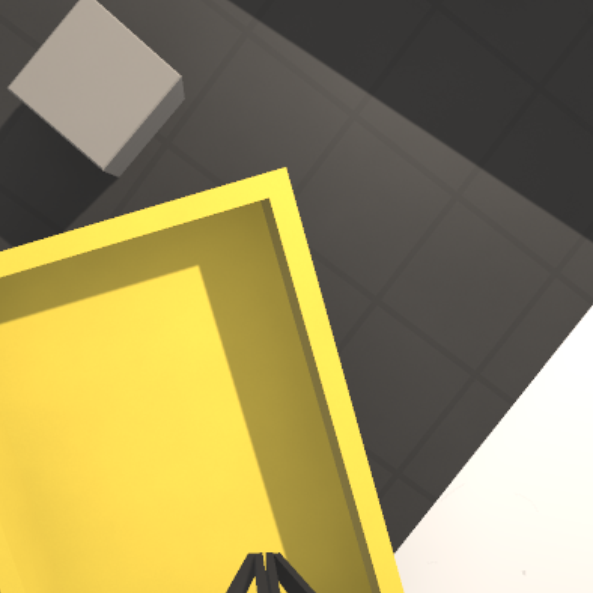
With depth held fixed, what translation aligns the gripper with the block? Give it in inches. Return JSON. Positive means right and down.
Answer:
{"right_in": -1.6, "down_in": -4.2}
If the end effector should aim straight at the tray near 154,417, what in-plane move is needed? Give it in inches. Return JSON. Positive means right and down.
Answer:
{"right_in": -1.2, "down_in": -0.2}
In this wrist-cam shot, is point 389,107 on the left or the right side of the fingers? Return JSON.
Answer:
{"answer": "right"}
Question for the scene: gripper goes 4.9 in ahead in its facing direction — is the tray still beyond it? Return JSON.
Answer:
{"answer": false}
Please estimate how far the block lies ahead of the gripper tips along its pointing axis. Give it in inches. Return JSON.
Answer:
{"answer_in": 1.8}
How much reach is still needed along the approach axis to get level with point 389,107? Give it in inches. Return JSON.
Answer:
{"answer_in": 3.1}
